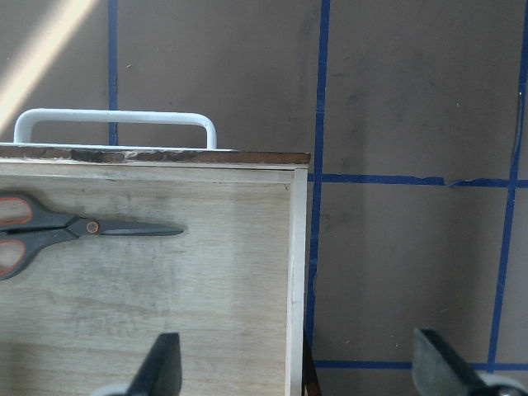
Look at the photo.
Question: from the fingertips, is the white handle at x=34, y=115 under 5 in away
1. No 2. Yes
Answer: 1.

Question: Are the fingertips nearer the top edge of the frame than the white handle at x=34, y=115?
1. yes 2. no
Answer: 2.

